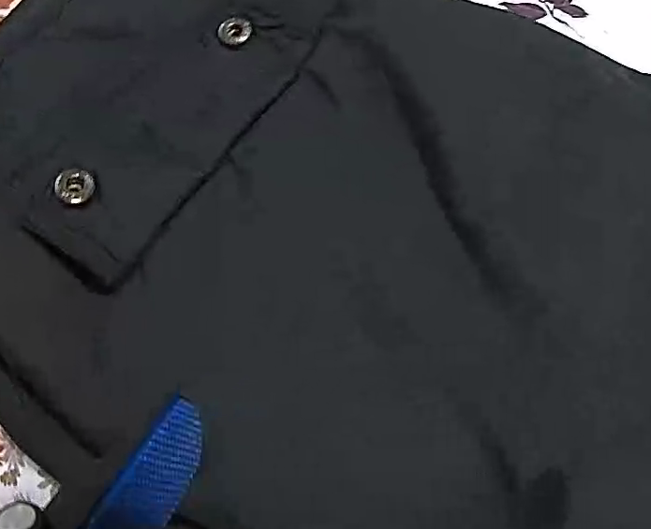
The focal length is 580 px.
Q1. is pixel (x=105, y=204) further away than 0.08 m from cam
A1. yes

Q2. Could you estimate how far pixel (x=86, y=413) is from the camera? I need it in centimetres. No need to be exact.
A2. Roughly 12 cm from the viewpoint.

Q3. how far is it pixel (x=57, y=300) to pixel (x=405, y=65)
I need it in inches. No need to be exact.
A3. roughly 5 in

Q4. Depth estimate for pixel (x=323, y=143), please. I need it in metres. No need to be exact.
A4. I'd say 0.17 m.

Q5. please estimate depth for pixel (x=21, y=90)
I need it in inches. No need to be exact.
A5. Roughly 6 in.

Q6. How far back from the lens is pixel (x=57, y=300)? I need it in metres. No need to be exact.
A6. Roughly 0.13 m.

